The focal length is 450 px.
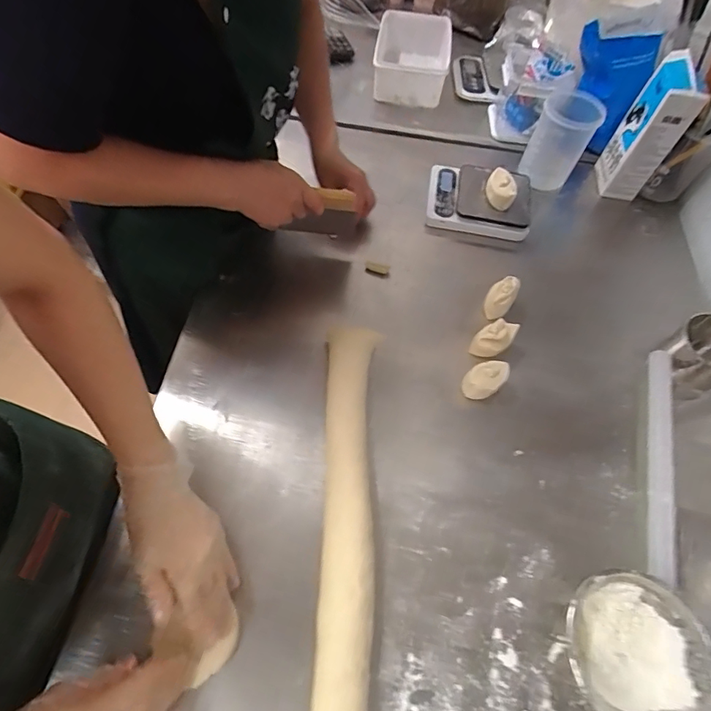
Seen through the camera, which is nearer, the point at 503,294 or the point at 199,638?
the point at 199,638

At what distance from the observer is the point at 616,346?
2.196 feet

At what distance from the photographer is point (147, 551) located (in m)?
0.407

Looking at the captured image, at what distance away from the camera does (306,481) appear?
0.555 m

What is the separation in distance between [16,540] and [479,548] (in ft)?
1.532

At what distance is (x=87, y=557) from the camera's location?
1.623 ft

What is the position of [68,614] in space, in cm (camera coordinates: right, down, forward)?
(-30.6, 27.6, 48.1)

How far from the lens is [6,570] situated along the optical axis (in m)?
0.388

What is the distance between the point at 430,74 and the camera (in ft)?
2.856

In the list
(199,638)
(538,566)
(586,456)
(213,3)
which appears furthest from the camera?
(586,456)

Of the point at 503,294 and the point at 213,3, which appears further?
the point at 503,294

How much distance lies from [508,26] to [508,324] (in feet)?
2.719

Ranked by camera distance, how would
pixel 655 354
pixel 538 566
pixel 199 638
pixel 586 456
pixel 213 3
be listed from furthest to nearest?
pixel 655 354 > pixel 586 456 > pixel 538 566 > pixel 199 638 > pixel 213 3

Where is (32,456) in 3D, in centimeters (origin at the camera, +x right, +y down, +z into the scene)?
(-30.6, 9.6, 42.8)

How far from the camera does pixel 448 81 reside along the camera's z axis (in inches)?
36.96

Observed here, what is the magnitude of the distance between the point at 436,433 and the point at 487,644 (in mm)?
239

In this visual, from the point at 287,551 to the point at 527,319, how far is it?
46.0cm

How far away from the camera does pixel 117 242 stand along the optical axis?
1.987 feet

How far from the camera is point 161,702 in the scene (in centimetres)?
40.6

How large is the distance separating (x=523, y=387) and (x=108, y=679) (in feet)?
1.838

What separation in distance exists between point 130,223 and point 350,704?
0.595 metres

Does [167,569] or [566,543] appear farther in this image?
[566,543]

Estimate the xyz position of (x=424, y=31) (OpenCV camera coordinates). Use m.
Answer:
(0.144, -0.673, 0.938)
